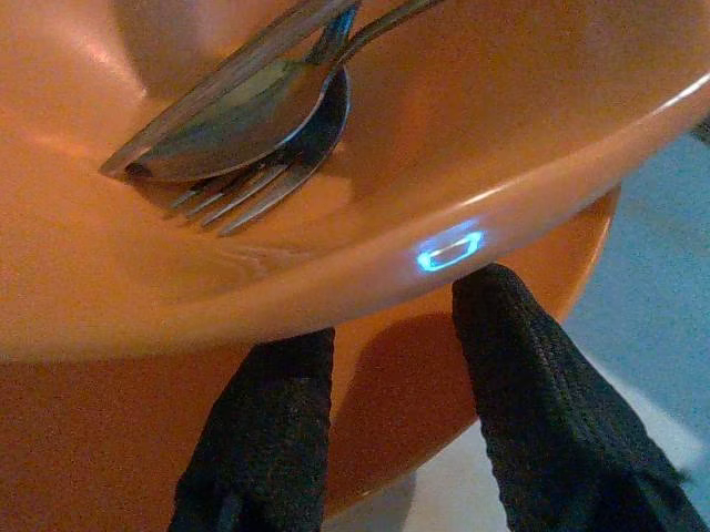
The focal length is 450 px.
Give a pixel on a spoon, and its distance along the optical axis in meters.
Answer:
[251, 123], 0.117 meters

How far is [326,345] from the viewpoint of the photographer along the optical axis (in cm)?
8.1

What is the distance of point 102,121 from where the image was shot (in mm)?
133

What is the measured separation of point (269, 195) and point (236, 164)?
0.011 metres

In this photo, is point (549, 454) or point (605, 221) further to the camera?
point (605, 221)

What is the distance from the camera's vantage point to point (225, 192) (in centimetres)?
12.1

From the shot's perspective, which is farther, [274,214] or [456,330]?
[274,214]

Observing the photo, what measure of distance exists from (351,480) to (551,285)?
5.9cm

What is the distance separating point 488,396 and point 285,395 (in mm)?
34

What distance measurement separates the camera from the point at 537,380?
0.065 meters

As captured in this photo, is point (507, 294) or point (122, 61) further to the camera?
point (122, 61)

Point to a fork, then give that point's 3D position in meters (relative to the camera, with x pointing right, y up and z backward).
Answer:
(251, 194), at (-0.029, 0.020, -0.121)

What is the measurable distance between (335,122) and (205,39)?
0.059 m

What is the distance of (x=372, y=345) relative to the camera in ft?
0.329

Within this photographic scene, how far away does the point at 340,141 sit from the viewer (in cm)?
12.4

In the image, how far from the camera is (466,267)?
0.054 meters

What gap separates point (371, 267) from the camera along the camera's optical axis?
0.163ft

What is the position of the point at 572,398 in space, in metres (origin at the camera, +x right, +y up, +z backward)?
(0.030, -0.018, -0.062)

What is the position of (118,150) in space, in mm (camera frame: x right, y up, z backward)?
(-68, 34, -126)
